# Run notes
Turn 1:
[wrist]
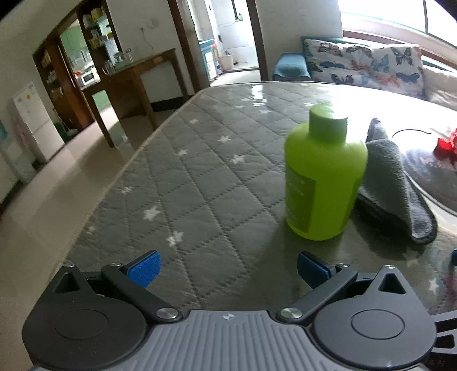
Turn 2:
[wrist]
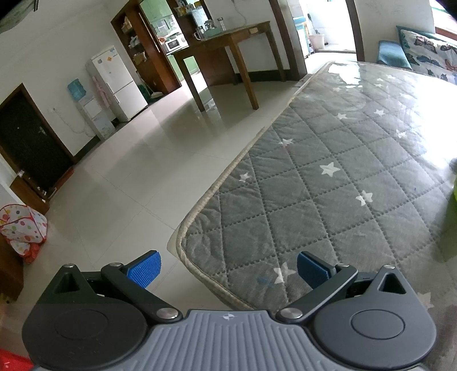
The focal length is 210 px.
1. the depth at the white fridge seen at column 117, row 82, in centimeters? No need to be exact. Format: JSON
{"value_cm": 294}
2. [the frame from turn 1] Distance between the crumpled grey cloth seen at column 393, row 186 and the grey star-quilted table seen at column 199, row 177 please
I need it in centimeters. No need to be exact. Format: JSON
{"value_cm": 25}
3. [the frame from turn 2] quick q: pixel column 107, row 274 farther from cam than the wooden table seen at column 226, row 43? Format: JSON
{"value": false}
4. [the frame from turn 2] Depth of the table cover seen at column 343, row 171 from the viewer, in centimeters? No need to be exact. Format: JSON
{"value_cm": 23}
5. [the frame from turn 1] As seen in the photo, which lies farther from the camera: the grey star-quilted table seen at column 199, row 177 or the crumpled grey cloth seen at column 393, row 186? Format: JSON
{"value": "grey star-quilted table"}
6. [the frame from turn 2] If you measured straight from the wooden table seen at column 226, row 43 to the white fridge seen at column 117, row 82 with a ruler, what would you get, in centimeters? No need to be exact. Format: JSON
{"value_cm": 258}
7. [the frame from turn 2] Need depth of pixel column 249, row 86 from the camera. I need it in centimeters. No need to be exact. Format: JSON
{"value_cm": 170}
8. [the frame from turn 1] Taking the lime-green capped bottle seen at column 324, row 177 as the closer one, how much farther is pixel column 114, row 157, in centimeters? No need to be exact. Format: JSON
{"value_cm": 184}
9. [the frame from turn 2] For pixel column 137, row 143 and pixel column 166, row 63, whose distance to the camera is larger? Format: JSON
{"value": "pixel column 166, row 63"}
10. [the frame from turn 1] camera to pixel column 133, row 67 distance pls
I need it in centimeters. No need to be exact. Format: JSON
{"value_cm": 137}
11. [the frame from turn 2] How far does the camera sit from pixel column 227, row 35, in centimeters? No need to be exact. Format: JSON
{"value_cm": 136}
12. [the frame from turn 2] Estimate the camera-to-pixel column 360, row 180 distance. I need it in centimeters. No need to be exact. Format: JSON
{"value_cm": 22}
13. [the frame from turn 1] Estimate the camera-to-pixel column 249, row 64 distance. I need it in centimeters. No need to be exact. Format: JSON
{"value_cm": 344}
